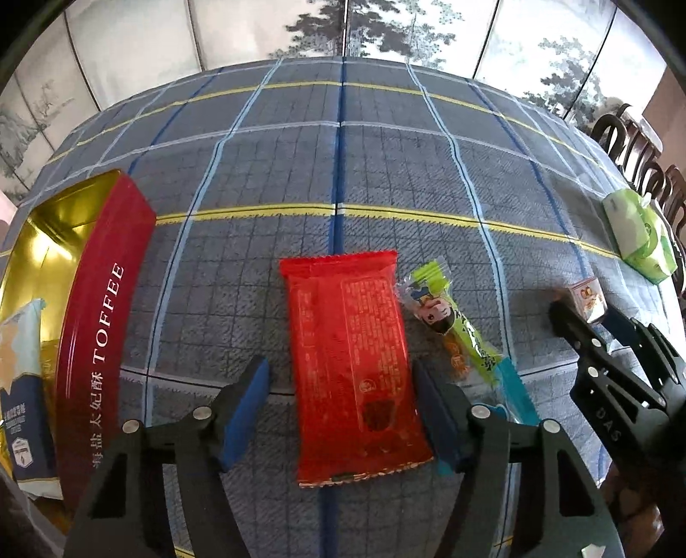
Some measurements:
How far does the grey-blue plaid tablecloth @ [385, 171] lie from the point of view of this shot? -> 7.1 inches
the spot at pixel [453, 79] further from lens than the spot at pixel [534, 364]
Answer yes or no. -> yes
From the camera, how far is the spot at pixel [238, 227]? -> 6.1 inches
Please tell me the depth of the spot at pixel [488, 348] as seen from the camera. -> 4.8 inches
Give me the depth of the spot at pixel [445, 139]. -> 8.2 inches
